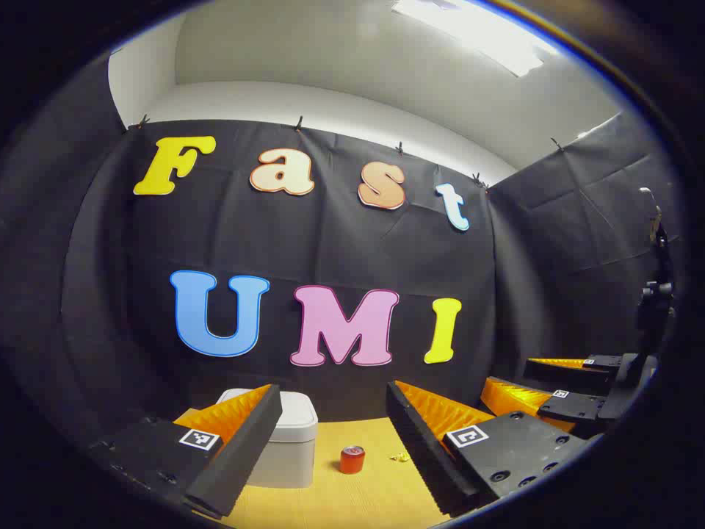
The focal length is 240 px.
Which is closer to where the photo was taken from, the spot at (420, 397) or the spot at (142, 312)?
Looks like the spot at (420, 397).
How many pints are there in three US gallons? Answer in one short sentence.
There are 24 US pints in three US gallons.
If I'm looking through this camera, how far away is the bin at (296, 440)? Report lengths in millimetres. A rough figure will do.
I'd estimate 299 mm.
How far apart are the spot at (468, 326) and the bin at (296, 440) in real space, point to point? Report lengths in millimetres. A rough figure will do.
It comes to 850 mm.
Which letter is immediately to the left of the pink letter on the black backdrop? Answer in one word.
U
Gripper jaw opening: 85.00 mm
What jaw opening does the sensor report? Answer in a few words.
85.00 mm
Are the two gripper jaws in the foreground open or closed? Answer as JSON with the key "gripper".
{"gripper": "open"}
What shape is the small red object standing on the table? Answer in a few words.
A short cylinder
